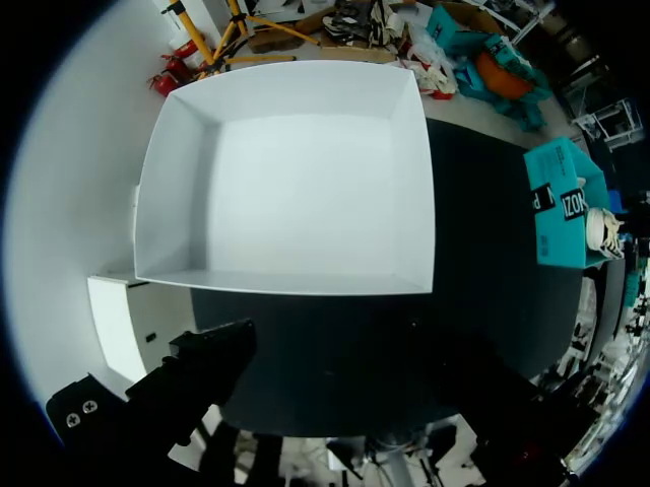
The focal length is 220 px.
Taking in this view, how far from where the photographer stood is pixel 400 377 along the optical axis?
34.8 centimetres

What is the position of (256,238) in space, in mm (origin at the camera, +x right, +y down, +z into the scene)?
(-124, -17, 345)

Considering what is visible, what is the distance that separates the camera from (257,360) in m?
0.348

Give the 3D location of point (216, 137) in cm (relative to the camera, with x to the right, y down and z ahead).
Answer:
(-22.6, -22.2, 34.1)

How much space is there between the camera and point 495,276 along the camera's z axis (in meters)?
0.347

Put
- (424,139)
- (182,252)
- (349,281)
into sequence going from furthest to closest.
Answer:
1. (182,252)
2. (349,281)
3. (424,139)

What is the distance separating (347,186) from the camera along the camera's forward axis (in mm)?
344

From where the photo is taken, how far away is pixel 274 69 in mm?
213

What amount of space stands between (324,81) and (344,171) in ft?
0.515

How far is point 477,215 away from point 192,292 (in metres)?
0.573

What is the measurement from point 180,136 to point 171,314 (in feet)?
3.677

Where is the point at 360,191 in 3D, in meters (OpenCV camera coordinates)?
(0.049, -0.096, 0.344)

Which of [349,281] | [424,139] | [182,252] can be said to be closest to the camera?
[424,139]

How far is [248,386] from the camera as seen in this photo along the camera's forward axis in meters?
0.349

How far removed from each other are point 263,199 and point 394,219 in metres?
0.222

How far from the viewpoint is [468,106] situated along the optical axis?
1.079 metres

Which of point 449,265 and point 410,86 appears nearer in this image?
point 410,86

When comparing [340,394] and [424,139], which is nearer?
[424,139]

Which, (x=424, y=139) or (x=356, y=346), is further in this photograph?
(x=356, y=346)

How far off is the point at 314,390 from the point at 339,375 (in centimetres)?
6.0

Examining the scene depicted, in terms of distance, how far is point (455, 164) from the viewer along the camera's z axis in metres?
0.345

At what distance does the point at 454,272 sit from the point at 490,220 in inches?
5.48

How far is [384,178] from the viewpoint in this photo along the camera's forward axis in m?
0.344
